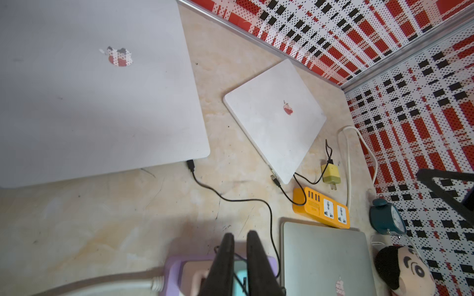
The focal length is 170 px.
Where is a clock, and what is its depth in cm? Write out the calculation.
Pixel: (387, 223)
Endpoints: (371, 224), (399, 212)
Size in the image = √((399 − 371)² + (224 − 212)²) = 30 px
Real size ≈ 8.4 cm
Distance = focal length × real size / size in the image = 170 × 8.4 / 30 = 47.6 cm
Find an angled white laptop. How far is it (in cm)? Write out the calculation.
Pixel: (274, 107)
Endpoints: (254, 78), (305, 154)
Size in the image = √((305 − 254)² + (154 − 78)²) = 92 px
Real size ≈ 21.1 cm
Distance = focal length × real size / size in the image = 170 × 21.1 / 92 = 39.0 cm
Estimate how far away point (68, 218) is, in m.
0.174
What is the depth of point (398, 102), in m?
0.611
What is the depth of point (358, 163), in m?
0.575
